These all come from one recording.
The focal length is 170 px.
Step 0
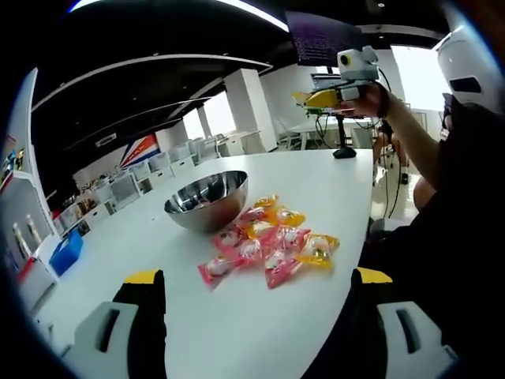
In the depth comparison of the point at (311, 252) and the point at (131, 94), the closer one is the point at (311, 252).
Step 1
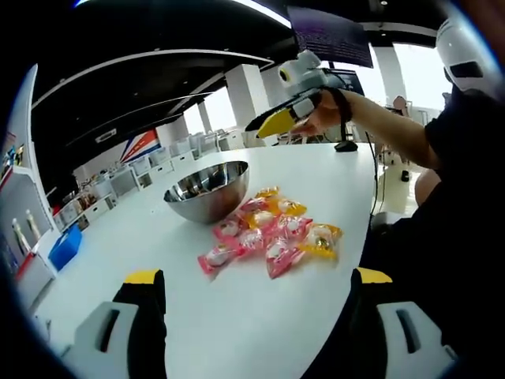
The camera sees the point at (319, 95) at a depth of 22 cm.
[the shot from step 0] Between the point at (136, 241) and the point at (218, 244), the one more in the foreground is the point at (218, 244).
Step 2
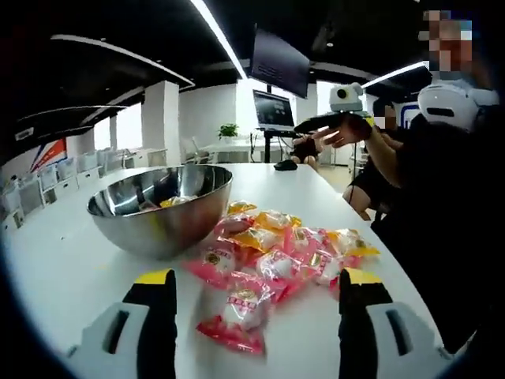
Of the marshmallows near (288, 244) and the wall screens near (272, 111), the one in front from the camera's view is the marshmallows.
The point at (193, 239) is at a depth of 15 cm.
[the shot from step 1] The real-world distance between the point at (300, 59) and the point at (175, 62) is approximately 372 cm.
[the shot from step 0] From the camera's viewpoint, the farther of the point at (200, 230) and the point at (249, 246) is the point at (200, 230).
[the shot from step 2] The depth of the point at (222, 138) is 274 cm.
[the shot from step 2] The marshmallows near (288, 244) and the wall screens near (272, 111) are 91 cm apart.
